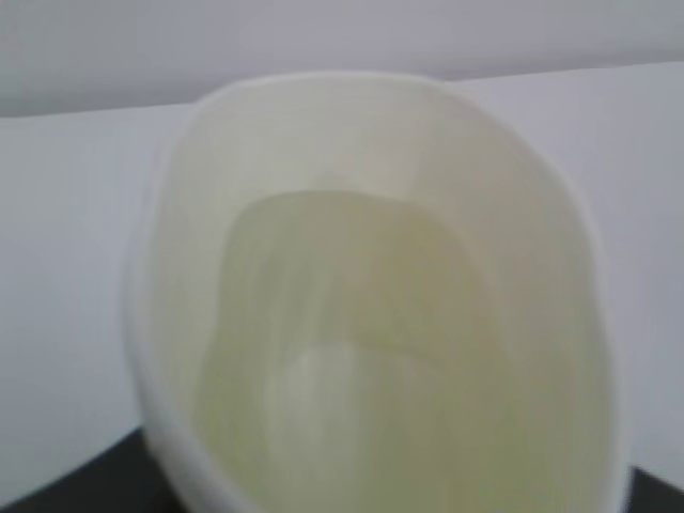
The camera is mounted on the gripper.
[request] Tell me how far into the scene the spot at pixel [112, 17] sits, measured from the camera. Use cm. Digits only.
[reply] 31.5
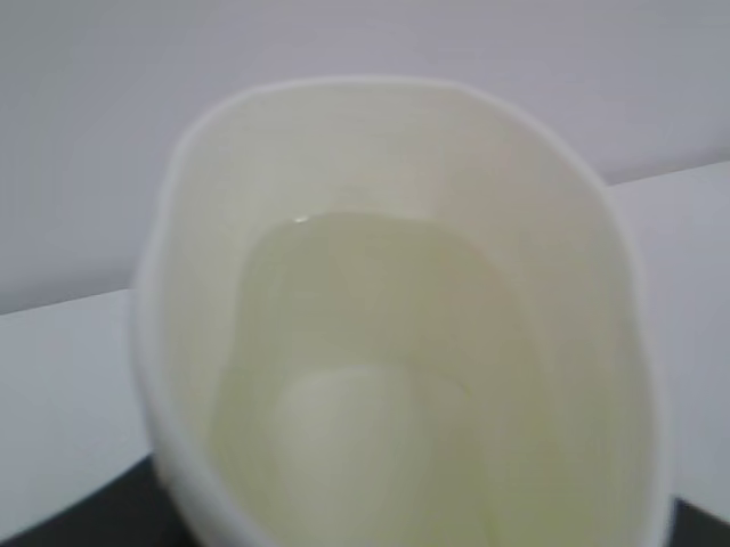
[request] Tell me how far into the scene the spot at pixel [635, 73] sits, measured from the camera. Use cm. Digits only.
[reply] 46.1
